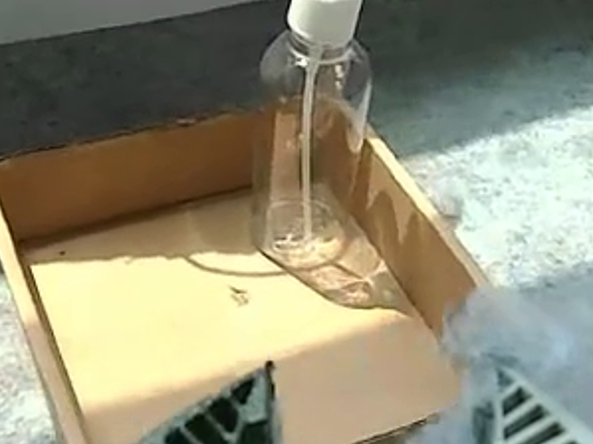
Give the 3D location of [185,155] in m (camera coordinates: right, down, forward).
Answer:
(-0.046, -0.027, 0.371)

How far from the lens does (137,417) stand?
12.19 inches

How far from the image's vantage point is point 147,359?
12.88 inches

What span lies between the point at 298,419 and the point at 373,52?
23.5 cm

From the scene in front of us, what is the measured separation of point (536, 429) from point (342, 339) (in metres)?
0.229

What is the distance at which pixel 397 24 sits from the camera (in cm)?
50.3

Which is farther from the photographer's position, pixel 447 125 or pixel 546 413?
pixel 447 125

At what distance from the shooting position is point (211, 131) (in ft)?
1.212

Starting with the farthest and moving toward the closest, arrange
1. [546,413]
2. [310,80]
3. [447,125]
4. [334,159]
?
1. [447,125]
2. [334,159]
3. [310,80]
4. [546,413]

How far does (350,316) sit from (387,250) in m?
0.034

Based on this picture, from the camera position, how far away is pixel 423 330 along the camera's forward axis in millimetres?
348

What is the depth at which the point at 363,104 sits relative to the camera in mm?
325

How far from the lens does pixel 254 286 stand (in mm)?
356

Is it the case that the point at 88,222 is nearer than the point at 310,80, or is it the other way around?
the point at 310,80

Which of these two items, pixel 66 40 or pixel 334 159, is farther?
pixel 66 40

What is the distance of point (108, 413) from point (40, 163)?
100 mm

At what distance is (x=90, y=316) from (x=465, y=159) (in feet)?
0.634

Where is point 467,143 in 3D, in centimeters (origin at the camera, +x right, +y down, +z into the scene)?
(8.3, -3.8, 43.6)

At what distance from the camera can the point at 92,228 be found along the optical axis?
0.369 metres

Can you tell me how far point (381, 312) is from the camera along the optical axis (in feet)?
1.158

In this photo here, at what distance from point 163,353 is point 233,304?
35mm

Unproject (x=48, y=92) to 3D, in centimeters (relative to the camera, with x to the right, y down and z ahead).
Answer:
(-11.8, -6.2, 43.1)

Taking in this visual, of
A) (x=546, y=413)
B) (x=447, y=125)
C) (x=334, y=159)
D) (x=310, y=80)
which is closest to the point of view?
(x=546, y=413)
